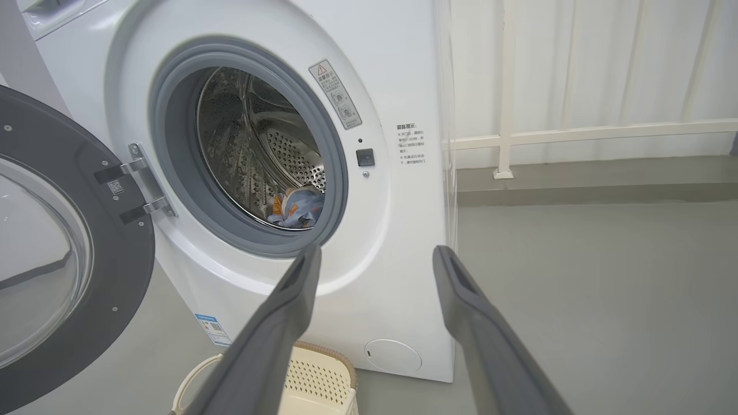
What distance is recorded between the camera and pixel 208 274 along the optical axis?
1.712ft

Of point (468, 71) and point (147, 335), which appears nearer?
point (147, 335)

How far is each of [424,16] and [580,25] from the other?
854 mm

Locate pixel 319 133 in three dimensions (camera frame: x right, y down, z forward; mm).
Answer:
(-56, -89, 339)

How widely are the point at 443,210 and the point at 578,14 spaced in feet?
2.851

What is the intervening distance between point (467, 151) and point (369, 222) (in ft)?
2.623

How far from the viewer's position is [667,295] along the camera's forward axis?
559 millimetres

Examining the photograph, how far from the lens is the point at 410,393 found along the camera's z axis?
492 millimetres

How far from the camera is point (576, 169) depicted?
0.970 meters

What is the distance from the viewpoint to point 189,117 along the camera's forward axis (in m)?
0.445

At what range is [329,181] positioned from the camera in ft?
1.208

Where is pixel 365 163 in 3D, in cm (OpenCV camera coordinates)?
(-0.1, -5.4, 34.5)

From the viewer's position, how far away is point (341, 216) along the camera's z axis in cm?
39.9

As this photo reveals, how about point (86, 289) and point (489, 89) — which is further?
point (489, 89)

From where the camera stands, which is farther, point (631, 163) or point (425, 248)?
point (631, 163)

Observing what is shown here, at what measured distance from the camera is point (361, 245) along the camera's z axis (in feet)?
1.338

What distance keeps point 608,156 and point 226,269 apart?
1239 mm
